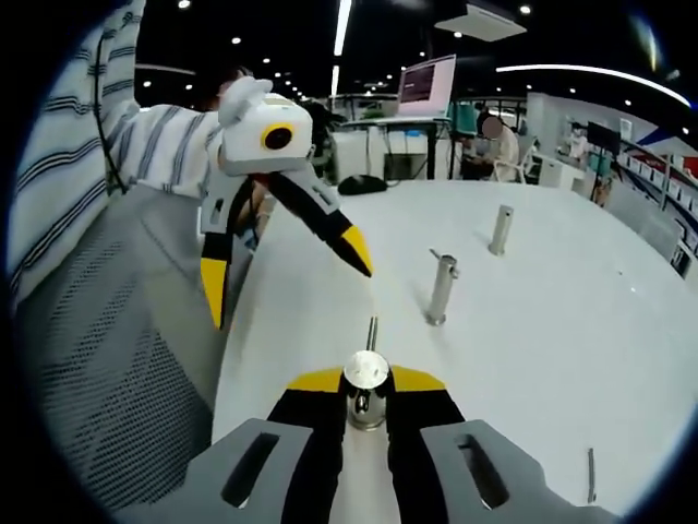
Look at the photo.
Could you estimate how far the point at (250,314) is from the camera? 20.5 centimeters
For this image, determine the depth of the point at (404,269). 25.6 centimeters
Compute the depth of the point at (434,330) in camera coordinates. 18.4 centimeters
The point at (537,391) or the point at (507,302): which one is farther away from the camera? The point at (507,302)
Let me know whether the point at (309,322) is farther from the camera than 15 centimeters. Yes
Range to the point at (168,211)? 18.6 centimeters
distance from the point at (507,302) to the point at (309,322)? 19.6 centimeters
